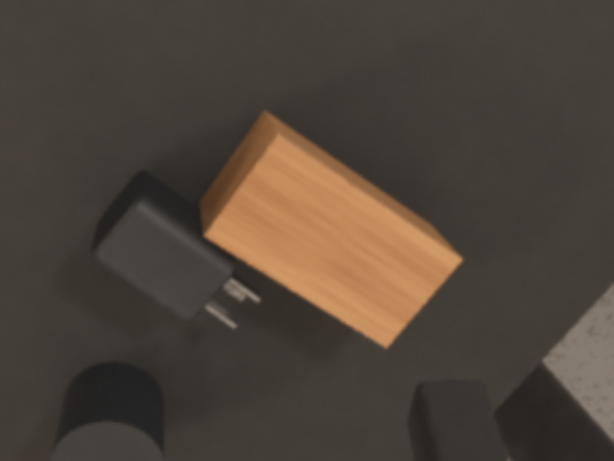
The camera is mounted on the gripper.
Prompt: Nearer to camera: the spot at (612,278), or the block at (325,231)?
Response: The closer one is the block at (325,231).

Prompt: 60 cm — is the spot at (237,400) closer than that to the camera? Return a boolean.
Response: true

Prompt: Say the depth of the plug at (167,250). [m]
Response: It's 0.225 m away.

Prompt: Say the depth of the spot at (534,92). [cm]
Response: Close to 26.6 cm.

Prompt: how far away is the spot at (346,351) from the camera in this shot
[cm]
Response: Somewhere near 29.3 cm.

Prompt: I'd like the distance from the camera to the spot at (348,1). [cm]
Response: Close to 24.2 cm.

